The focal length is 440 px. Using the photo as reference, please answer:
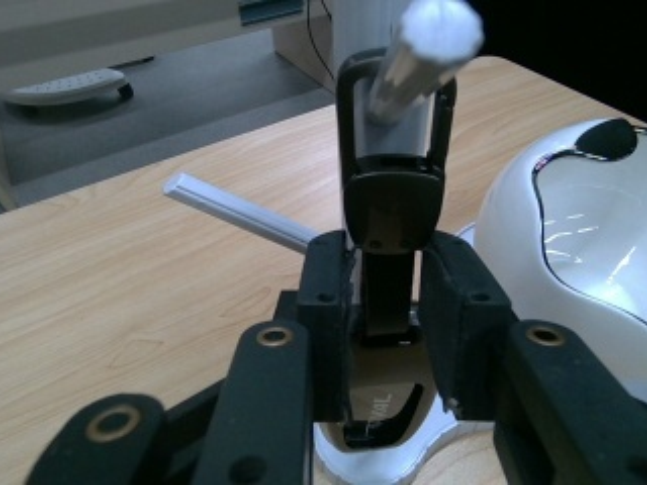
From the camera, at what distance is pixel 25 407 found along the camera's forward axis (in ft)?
0.801

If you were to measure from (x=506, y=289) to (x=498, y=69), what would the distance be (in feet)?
1.342

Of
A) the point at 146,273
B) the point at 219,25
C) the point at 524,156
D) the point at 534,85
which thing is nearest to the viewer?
the point at 524,156

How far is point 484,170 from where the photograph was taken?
379 millimetres

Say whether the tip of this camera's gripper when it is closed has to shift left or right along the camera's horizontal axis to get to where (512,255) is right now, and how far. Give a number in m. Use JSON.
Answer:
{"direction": "right", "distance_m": 0.073}

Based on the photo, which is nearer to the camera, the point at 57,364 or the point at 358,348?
the point at 358,348

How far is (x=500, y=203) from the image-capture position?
8.33 inches

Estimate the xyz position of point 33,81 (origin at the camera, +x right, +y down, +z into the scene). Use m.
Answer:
(-0.753, -0.418, 1.161)

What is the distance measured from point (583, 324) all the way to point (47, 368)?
28.4cm

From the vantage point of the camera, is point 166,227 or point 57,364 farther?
point 166,227

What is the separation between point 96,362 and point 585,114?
487 mm

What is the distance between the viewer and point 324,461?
203mm

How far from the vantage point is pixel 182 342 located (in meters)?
0.269

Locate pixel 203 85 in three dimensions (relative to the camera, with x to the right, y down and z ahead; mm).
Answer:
(-477, -624, 1762)

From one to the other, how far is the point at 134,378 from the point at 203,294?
6.6cm

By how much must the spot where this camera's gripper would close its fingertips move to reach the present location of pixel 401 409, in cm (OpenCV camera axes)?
(1.2, 4.7, 3.0)

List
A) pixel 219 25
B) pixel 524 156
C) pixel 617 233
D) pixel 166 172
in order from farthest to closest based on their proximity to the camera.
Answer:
pixel 219 25
pixel 166 172
pixel 617 233
pixel 524 156

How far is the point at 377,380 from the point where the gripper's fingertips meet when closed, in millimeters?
33

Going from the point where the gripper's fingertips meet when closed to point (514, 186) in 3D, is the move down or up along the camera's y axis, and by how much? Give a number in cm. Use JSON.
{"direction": "up", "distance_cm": 3.4}

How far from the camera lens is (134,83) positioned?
5.898ft

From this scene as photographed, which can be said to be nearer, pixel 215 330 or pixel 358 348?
pixel 358 348

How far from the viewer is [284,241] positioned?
0.388ft

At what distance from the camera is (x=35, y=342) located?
273 millimetres

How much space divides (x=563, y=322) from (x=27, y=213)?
0.386 metres

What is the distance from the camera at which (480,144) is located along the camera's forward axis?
40.9cm

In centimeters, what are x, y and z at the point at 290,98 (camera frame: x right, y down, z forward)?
(-12.5, -54.9, 167.3)

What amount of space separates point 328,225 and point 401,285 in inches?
9.62
